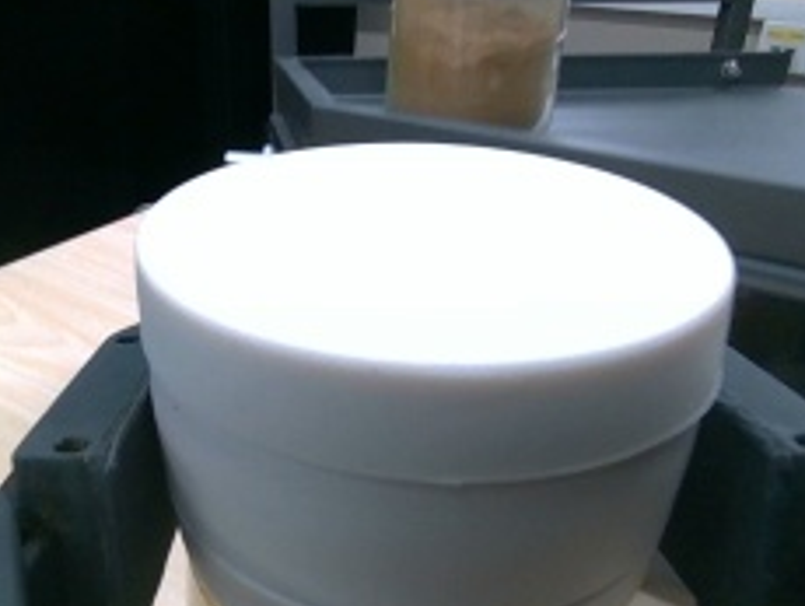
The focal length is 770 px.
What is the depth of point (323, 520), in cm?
6.5
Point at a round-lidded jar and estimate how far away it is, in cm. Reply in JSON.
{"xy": [435, 313], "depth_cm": 6.3}
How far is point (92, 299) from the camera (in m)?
0.549
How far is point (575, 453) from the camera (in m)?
0.062
